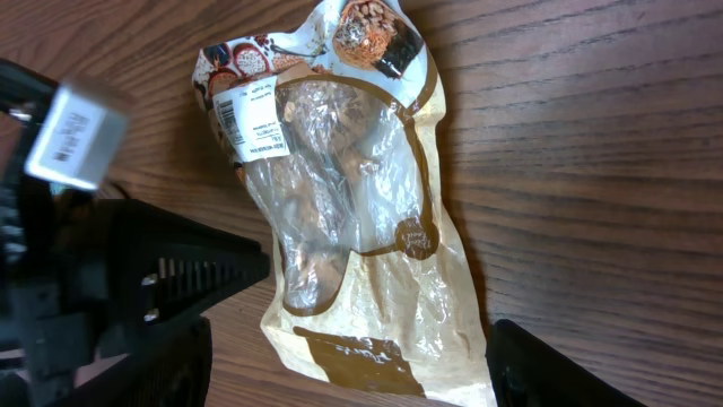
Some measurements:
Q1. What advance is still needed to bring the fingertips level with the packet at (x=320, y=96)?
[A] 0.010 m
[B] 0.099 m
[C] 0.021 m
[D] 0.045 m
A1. B

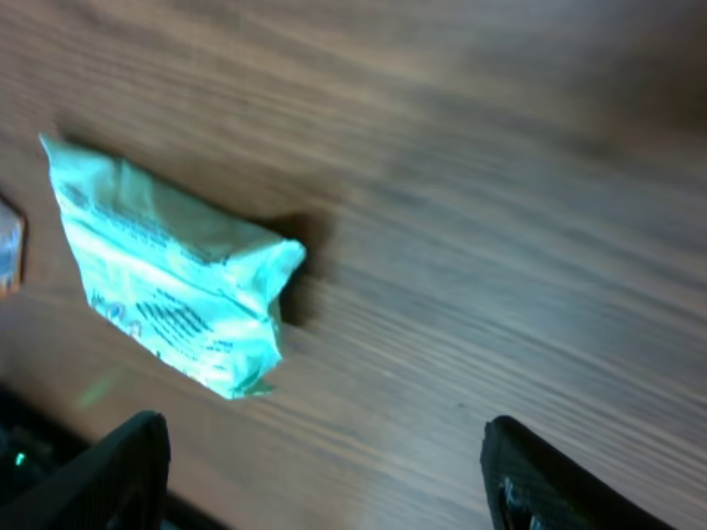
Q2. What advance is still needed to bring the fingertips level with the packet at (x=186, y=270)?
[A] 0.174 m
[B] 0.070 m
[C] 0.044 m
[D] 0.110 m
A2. B

